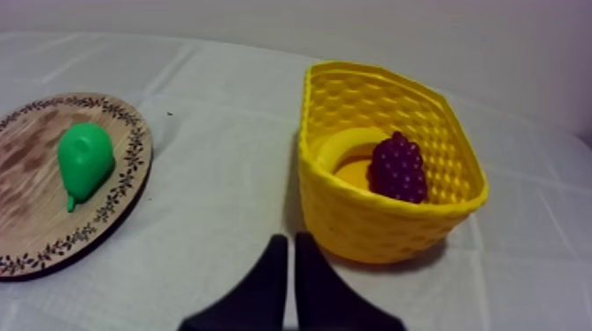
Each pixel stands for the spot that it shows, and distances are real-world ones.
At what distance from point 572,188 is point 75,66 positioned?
913 millimetres

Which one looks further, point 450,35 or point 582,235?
point 450,35

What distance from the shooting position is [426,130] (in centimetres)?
40.6

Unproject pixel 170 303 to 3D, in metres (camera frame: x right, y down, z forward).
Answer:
(-0.105, 0.114, 0.257)

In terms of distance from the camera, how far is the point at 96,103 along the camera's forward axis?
420 millimetres

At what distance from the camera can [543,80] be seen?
583mm

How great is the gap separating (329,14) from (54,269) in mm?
566

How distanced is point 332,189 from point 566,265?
1.211 feet

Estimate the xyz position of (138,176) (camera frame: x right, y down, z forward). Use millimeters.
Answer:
(-165, 11, 334)

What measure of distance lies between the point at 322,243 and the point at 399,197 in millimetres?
99

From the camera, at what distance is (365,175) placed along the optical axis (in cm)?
40.5

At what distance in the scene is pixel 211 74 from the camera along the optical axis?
0.525 metres

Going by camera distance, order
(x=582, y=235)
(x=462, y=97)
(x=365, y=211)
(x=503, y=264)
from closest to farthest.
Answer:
(x=365, y=211) < (x=503, y=264) < (x=582, y=235) < (x=462, y=97)

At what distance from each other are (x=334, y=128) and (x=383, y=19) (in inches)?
11.02

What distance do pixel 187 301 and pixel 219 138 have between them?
21.2 cm

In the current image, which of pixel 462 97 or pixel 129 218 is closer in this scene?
pixel 129 218

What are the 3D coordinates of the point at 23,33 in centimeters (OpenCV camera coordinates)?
(-65.7, -31.7, 59.0)

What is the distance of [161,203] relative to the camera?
1.085 feet

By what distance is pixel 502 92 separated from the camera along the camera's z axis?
0.614 meters

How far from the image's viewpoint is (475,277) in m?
0.317

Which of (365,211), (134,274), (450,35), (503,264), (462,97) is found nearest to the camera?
(365,211)

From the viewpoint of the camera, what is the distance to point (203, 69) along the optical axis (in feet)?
1.749

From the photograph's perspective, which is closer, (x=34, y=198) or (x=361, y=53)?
(x=34, y=198)
